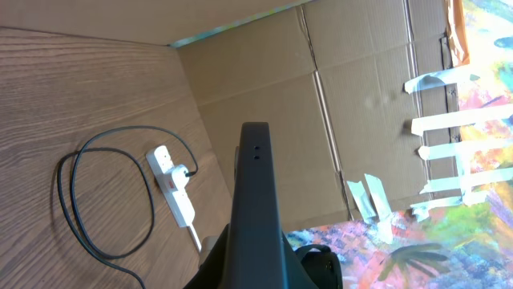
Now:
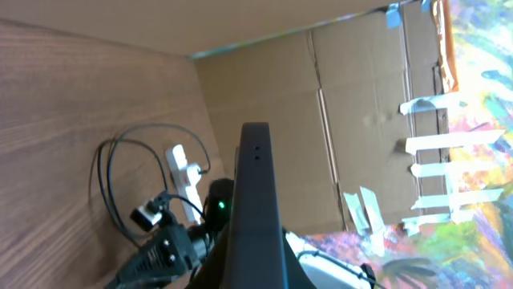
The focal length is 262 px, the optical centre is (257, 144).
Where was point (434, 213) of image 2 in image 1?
[444, 196]
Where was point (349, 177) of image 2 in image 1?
[353, 164]
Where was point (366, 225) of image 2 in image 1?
[373, 214]
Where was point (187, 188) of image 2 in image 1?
[174, 193]
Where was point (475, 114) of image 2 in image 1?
[488, 88]
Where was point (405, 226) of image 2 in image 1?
[414, 212]
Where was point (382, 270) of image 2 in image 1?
[391, 257]
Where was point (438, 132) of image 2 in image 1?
[446, 110]
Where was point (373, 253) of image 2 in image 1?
[380, 241]
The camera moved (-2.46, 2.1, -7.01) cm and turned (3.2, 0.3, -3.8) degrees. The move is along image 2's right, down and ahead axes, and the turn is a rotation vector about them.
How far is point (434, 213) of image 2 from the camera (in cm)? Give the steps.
In image 1: (444, 196)
Lens distortion: small
Corrected for the turn = (444, 196) rotated by (-3.2, -0.3, 3.8) degrees = (440, 224)
Shift in y = 224 - 213 = 11 px
Pixels from centre = 224 - 144 = 80 px
Depth = (focal length * move down - pixels from centre * move ahead) / shift = (262 * 2.1 - 80 * (-7.01)) / 11 = (550.2 - (-560.8)) / 11 = 1111 / 11 = 101.0 cm
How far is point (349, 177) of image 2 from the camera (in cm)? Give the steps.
In image 1: (353, 164)
Lens distortion: small
Corrected for the turn = (353, 164) rotated by (-3.2, -0.3, 3.8) degrees = (350, 185)
Shift in y = 185 - 177 = 8 px, too small to triangulate
Depth ~ 102.5 cm
